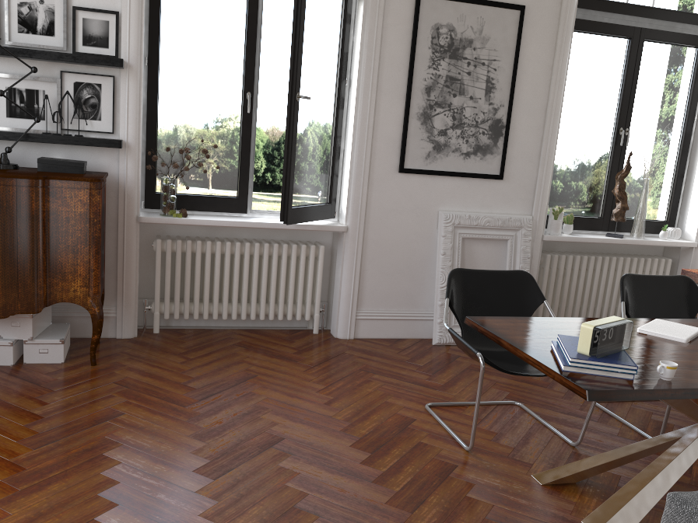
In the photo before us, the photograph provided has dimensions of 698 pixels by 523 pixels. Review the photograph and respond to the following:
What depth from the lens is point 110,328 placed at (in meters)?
4.97

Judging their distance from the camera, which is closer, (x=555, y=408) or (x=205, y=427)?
(x=205, y=427)

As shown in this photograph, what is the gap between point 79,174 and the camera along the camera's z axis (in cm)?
434

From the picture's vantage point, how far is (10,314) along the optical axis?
13.5ft

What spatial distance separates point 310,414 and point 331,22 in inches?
112

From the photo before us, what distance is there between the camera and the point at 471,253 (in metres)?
5.67

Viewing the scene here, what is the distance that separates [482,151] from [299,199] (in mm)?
1550

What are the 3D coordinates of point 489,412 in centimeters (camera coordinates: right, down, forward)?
(86, 92, 421)

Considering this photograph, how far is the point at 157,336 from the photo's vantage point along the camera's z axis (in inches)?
201

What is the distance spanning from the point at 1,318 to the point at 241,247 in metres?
1.81

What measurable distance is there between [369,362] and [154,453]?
200 cm

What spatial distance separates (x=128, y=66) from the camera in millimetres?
4648

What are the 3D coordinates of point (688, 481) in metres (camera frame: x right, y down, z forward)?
(1.72, 1.12, 3.52)

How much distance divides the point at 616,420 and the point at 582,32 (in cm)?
332

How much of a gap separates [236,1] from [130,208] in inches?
66.7

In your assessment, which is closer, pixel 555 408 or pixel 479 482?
pixel 479 482

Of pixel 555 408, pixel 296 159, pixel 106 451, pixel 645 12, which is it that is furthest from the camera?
pixel 645 12

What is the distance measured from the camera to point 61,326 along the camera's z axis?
4638mm

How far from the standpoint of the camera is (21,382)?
13.1 ft

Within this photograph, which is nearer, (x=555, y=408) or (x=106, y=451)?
(x=106, y=451)

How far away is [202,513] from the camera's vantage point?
281 centimetres

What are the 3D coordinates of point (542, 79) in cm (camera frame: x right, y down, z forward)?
(153, -144, 554)

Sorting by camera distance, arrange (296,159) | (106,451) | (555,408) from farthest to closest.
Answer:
(296,159) → (555,408) → (106,451)
